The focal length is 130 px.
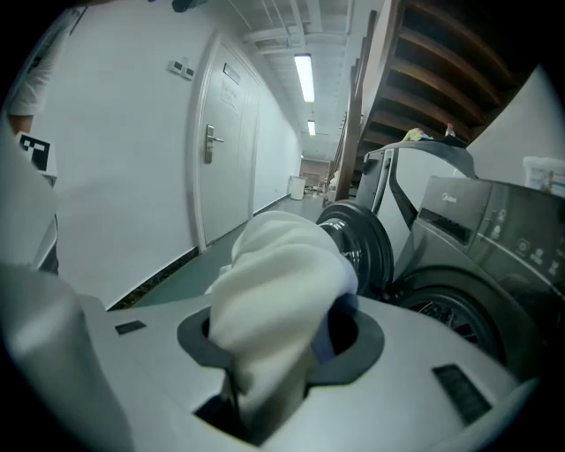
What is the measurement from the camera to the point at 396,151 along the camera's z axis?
20.02 inches

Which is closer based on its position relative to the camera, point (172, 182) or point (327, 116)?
point (172, 182)

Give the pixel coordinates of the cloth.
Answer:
(274,300)

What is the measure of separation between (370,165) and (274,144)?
222.5cm

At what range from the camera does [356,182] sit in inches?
71.16

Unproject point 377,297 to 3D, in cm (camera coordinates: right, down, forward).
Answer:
(28.5, 22.4, 32.3)

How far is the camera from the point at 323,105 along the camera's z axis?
97.73 inches

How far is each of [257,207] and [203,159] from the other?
137.5 centimetres

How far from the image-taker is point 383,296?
0.309 metres

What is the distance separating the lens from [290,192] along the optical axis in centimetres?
442.4

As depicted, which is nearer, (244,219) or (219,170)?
(219,170)

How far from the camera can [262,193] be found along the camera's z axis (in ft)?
7.901

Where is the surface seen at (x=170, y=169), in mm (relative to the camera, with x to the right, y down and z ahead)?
(-770, -365, 717)

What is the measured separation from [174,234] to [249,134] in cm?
147.8

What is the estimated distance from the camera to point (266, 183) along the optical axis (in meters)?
2.486

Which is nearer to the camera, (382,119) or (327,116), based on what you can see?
(382,119)

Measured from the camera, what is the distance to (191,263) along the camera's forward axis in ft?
3.279

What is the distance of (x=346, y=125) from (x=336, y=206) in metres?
1.440
